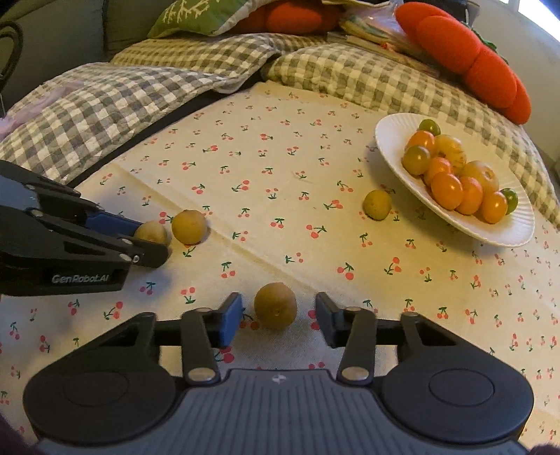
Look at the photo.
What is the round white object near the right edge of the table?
It is a plate holding small round fruits.
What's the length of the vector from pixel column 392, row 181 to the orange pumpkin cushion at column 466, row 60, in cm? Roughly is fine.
About 33cm.
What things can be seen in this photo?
Small fruits, a plate, a printed tablecloth, cushions, checked fabric, robot grippers
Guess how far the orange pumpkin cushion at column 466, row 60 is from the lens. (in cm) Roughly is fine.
Estimated at 28cm.
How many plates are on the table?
There is one plate on the table.
